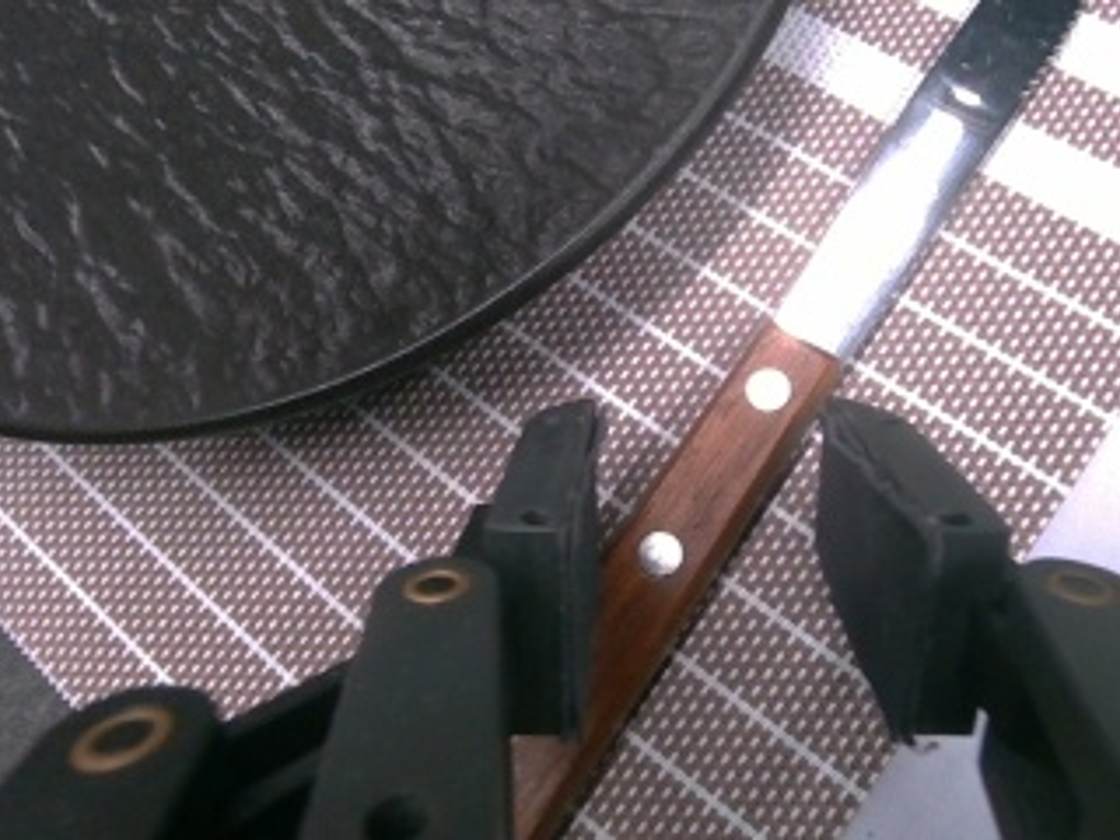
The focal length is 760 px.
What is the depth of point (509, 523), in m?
0.072
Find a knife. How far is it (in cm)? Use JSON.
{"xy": [673, 544], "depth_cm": 11.1}
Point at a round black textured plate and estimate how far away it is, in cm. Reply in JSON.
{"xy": [229, 194], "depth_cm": 12.2}
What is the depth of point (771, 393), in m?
0.111
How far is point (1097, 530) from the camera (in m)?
0.107
